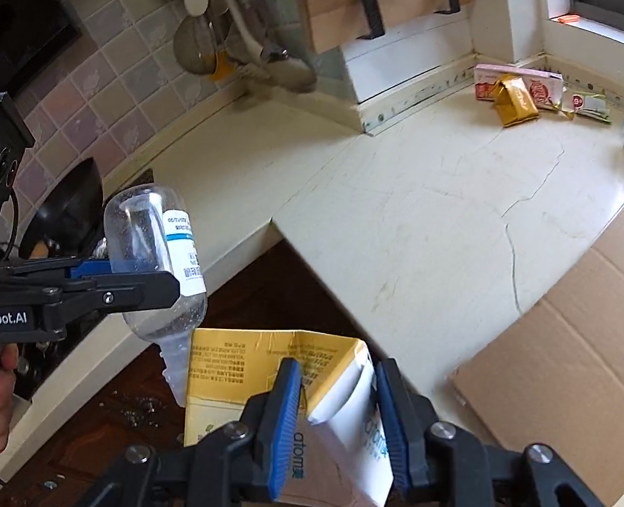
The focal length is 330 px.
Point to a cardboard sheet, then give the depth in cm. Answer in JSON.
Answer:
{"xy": [607, 320], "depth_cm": 17.6}

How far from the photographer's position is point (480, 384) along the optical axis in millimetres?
197

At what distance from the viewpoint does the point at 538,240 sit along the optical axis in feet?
0.83

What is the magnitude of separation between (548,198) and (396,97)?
267 mm

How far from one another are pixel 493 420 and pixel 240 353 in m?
0.17

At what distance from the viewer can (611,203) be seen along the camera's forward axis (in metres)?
0.24

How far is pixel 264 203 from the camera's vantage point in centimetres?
43.2

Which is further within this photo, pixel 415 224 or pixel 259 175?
pixel 259 175

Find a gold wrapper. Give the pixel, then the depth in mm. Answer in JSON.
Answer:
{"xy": [515, 102], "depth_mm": 343}

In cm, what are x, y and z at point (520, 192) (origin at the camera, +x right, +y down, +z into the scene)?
(21.4, -6.8, 29.2)

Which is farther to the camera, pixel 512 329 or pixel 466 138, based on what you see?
pixel 466 138

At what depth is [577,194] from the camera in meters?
0.26

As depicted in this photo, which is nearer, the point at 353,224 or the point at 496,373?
the point at 496,373

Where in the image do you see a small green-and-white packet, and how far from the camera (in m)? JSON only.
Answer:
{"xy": [590, 104], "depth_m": 0.319}

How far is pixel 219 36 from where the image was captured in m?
0.49

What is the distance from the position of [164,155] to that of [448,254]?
0.72m

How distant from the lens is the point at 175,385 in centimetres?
19.5

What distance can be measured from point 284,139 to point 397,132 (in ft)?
0.64

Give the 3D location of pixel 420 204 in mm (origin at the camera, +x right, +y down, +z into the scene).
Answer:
(112, -52, 330)

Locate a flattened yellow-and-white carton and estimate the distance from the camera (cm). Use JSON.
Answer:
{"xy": [232, 370], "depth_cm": 15.2}

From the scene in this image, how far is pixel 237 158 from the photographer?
1.820 ft
